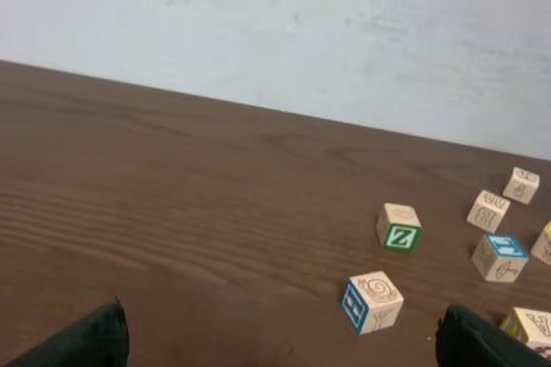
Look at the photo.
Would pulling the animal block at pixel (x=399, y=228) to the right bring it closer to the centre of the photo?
no
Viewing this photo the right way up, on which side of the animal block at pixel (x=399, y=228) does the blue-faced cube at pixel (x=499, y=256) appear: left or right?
right
